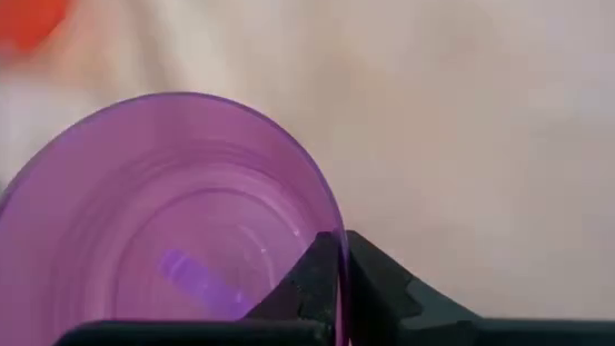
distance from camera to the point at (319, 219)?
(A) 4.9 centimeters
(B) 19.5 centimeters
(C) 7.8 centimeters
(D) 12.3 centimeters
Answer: D
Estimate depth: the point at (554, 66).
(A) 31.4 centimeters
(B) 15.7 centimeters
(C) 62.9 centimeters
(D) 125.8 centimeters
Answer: B
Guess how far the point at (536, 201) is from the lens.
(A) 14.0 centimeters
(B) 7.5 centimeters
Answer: A
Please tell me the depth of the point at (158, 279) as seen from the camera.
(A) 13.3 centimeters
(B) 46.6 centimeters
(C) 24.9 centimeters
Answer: A
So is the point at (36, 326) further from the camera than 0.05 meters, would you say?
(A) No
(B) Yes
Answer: B
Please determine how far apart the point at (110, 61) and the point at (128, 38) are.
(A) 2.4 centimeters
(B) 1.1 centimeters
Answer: A
